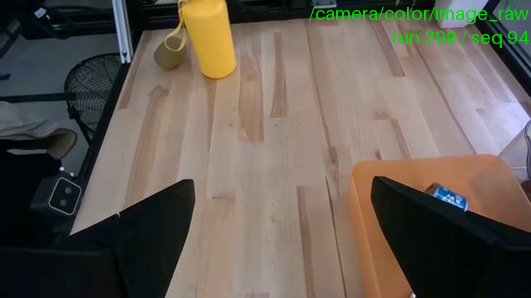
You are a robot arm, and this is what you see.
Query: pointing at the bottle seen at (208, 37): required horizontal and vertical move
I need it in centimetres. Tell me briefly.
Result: The offset is 10.3cm to the left and 6.8cm up.
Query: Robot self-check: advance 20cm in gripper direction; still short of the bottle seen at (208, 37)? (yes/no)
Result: Yes
